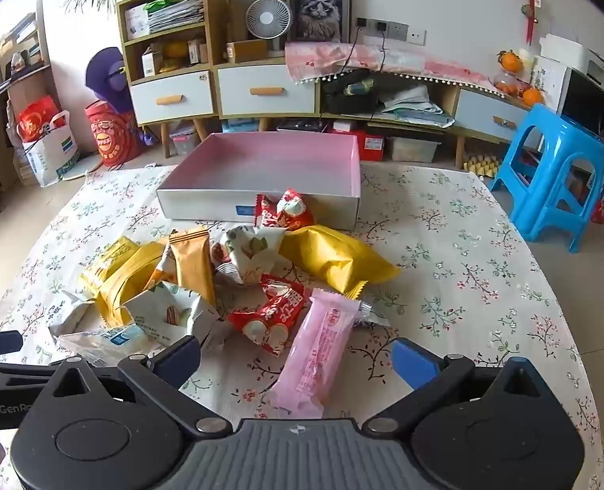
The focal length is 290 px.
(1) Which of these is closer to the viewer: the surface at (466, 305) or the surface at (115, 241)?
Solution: The surface at (466, 305).
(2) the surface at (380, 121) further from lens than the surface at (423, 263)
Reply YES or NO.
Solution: YES.
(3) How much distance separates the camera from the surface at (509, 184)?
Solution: 0.90 m.
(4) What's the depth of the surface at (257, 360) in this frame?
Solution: 0.22 m.
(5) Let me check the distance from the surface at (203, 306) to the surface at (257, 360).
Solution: 0.06 m.
